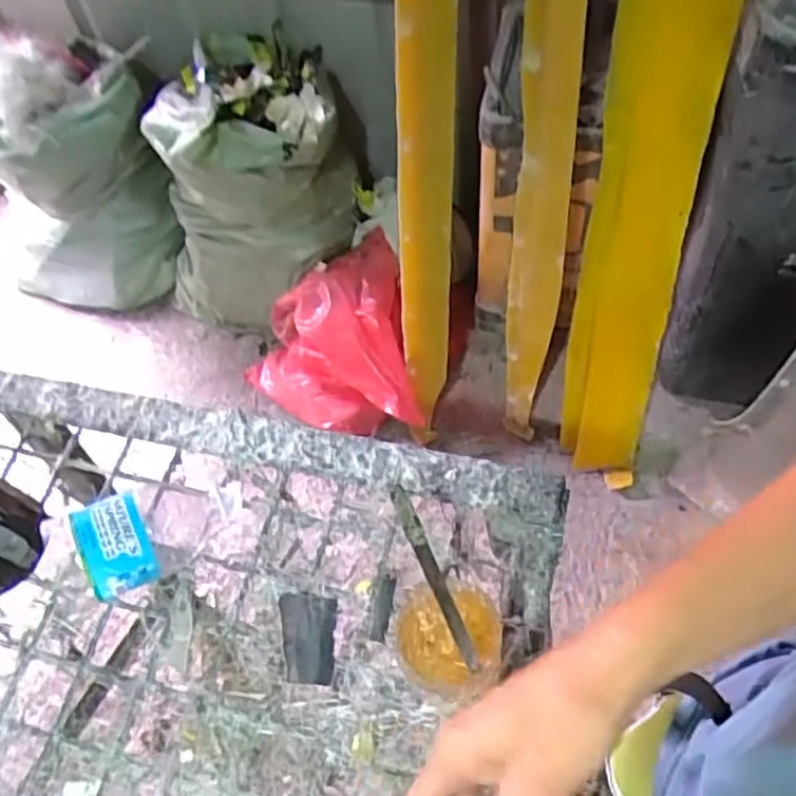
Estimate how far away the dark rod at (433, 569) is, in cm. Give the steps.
Opposite edges: (393, 486), (475, 672)
True span ≈ 14.8 cm
Span in the image = sqrt((475 - 393)^2 + (672 - 486)^2) = 203 px
Focal length ≈ 720 px
Distance = focal length * true span / span in the image = 720 * 14.8 / 203 = 52.5 cm
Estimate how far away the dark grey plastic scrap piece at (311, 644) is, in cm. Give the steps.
Opposite edges: (308, 592), (303, 684)
True span ≈ 7.5 cm
Span in the image = sqrt((308 - 303)^2 + (684 - 592)^2) = 92 px
Distance = focal length * true span / span in the image = 720 * 7.5 / 92 = 58.7 cm
